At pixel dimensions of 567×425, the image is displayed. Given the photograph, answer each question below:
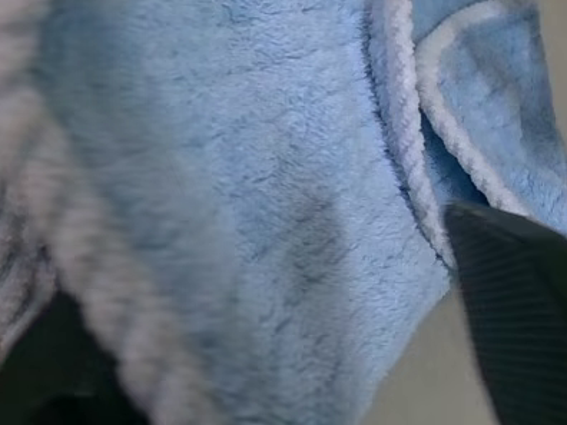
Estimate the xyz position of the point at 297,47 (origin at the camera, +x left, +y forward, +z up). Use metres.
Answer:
(-0.003, 0.118, 0.035)

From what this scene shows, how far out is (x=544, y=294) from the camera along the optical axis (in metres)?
0.07

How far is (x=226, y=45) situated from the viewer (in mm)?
101

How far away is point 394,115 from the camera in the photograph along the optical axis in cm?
14.2

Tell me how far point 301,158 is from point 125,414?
2.43 inches

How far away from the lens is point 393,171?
0.14 m

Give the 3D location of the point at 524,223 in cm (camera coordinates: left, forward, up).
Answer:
(-3.6, 8.5, -0.2)

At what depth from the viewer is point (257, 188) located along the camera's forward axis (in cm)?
9.8

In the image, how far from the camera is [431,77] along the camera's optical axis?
6.27 inches

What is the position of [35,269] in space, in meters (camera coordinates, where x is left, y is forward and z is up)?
(0.034, 0.077, -0.008)

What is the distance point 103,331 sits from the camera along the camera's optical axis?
0.07m

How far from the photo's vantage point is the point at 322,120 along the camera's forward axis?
0.397 feet

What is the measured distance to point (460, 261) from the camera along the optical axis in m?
0.10

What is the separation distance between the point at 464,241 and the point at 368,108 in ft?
0.18
